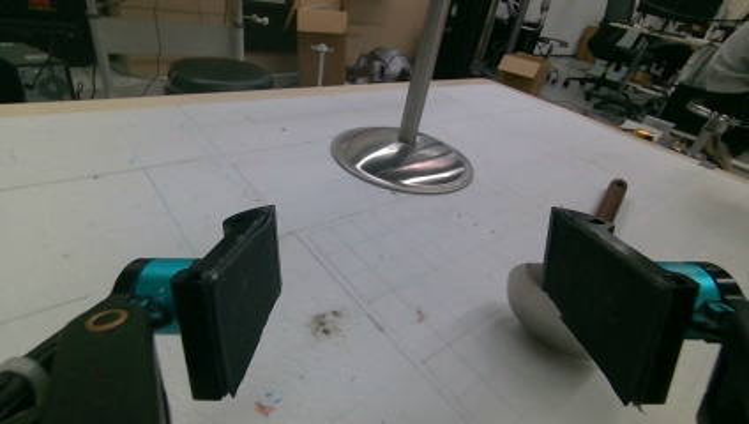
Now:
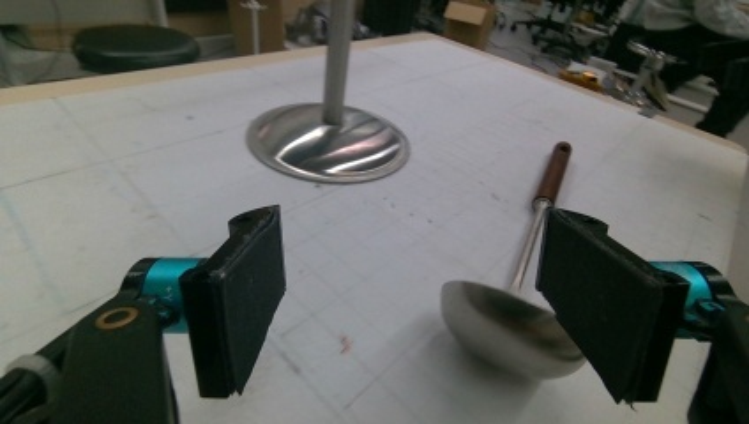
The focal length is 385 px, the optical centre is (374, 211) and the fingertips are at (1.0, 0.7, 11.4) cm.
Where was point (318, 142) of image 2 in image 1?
[394, 156]
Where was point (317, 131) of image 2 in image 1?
[392, 147]
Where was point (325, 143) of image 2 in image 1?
[400, 158]
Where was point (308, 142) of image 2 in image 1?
[384, 155]
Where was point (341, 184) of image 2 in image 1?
[414, 194]
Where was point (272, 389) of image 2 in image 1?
[361, 339]
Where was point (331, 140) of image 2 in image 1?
[404, 156]
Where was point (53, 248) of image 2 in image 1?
[186, 213]
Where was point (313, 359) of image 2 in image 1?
[394, 323]
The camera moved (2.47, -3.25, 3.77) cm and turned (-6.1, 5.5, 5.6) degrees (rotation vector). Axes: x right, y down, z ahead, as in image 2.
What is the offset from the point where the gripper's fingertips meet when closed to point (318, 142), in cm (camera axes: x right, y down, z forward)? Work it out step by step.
In image 1: (394, 156)
Lens distortion: small
Corrected for the turn = (394, 156) rotated by (6.1, -5.5, -5.6) degrees = (349, 113)
Disparity in x = 349 − 318 = 31 px
Pixels from centre = 349 − 374 = -25 px
Depth = (focal length × move right − pixels from centre × move ahead) ÷ disparity = (385 × 2.47 − (-25) × 3.77) ÷ 31 = (950.95 − (-94.25)) ÷ 31 = 1045.2 ÷ 31 = 33.7 cm
Right of the camera = (x − centre x) × depth ÷ focal length = (318 − 374) × 33.7 ÷ 385 = -4.9 cm
Down from the camera = (y − centre y) × depth ÷ focal length = (142 − 211) × 33.7 ÷ 385 = -6.0 cm
From the fingertips = (right, down, depth) − fingertips = (-4.9, -6.0, 33.7) − (1.0, 0.7, 11.4) = (-5.9, -6.7, 22.3) cm
Would the fingertips close on that exact spot? no
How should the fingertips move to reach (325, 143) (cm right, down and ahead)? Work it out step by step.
In image 1: (400, 158)
Lens distortion: small
Corrected for the turn = (400, 158) rotated by (6.1, -5.5, -5.6) degrees = (356, 115)
Disparity in x = 356 − 325 = 31 px
Pixels from centre = 356 − 374 = -18 px
Depth = (focal length × move right − pixels from centre × move ahead) ÷ disparity = (385 × 2.47 − (-18) × 3.77) ÷ 31 = (950.95 − (-67.86)) ÷ 31 = 1018.81 ÷ 31 = 32.9 cm
Right of the camera = (x − centre x) × depth ÷ focal length = (325 − 374) × 32.9 ÷ 385 = -4.2 cm
Down from the camera = (y − centre y) × depth ÷ focal length = (143 − 211) × 32.9 ÷ 385 = -5.8 cm
From the fingertips = (right, down, depth) − fingertips = (-4.2, -5.8, 32.9) − (1.0, 0.7, 11.4) = (-5.2, -6.5, 21.5) cm
Would the fingertips close on that exact spot? no
